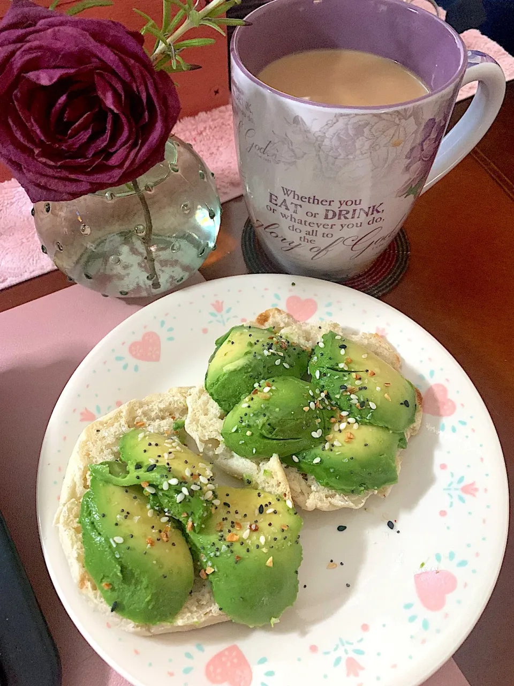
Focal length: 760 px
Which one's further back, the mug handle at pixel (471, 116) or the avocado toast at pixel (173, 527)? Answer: the mug handle
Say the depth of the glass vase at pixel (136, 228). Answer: 14.1 inches
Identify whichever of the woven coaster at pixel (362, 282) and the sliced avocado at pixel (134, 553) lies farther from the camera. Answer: the woven coaster
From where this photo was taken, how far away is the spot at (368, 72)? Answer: 13.1 inches
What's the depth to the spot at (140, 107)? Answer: 10.4 inches
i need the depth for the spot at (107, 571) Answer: 10.8 inches
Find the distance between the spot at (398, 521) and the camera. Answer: 12.0 inches
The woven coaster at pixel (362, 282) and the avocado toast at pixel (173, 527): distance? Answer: 6.4 inches
